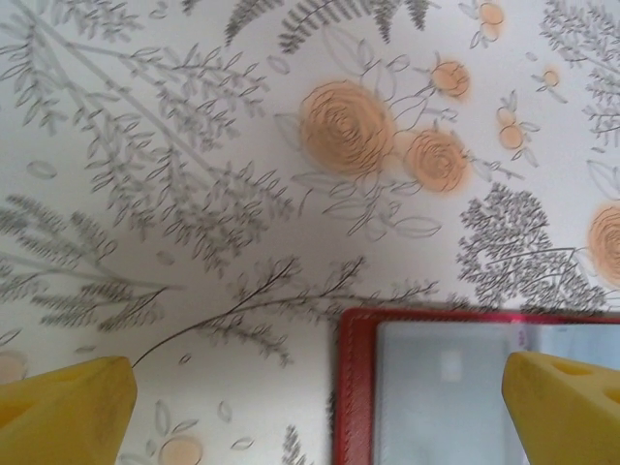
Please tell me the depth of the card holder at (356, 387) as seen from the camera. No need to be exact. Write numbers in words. Fourteen centimetres.
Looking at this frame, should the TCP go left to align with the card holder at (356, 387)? No.
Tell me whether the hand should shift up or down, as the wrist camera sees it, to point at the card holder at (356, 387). Down.
